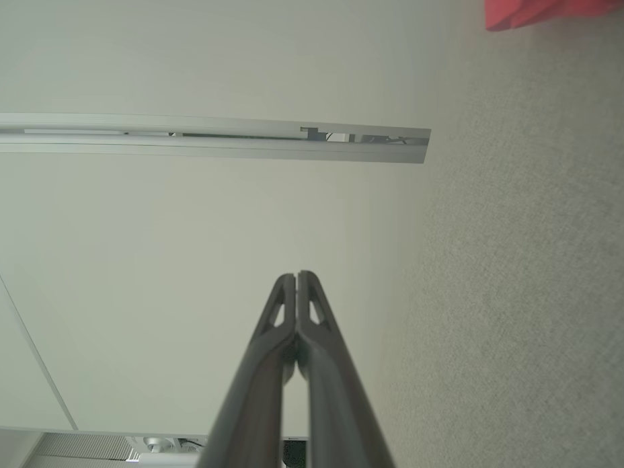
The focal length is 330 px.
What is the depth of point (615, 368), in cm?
13.4
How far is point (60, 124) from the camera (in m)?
0.612
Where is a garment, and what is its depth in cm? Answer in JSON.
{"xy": [543, 4], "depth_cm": 13.8}
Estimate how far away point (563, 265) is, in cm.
16.4
